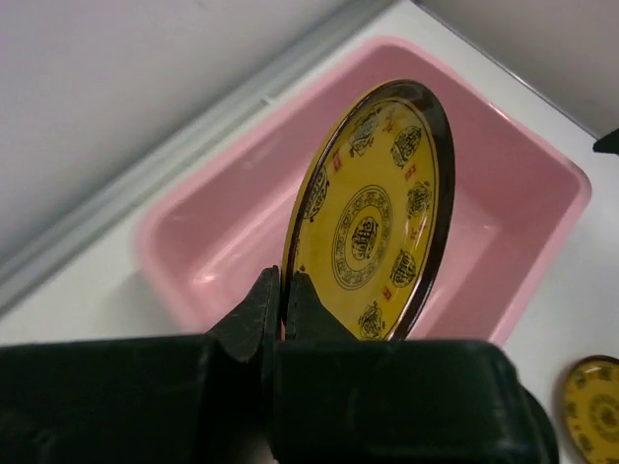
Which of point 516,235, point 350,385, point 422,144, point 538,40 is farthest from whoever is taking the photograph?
point 538,40

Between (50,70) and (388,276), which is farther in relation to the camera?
(50,70)

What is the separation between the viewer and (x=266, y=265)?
485 millimetres

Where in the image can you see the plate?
[372,218]

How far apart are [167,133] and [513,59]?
67.3cm

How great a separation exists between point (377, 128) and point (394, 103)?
0.014 metres

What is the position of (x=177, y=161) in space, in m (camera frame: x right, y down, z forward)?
(-0.178, -0.096, 0.523)

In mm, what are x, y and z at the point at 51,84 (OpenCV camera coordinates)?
(-237, -136, 353)

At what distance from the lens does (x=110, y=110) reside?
0.431 meters

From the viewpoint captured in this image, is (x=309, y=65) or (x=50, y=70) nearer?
(x=50, y=70)

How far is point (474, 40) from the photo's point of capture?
76.7cm

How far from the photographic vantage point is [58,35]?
33.0 cm

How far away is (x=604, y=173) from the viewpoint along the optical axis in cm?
65.0

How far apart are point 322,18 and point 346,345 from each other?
74.5 centimetres

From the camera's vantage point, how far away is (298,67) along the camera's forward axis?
625 mm

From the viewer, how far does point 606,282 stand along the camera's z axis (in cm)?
56.6

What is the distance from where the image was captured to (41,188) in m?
0.423

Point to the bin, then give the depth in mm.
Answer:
[190,263], 454 mm

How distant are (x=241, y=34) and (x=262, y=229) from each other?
0.272m
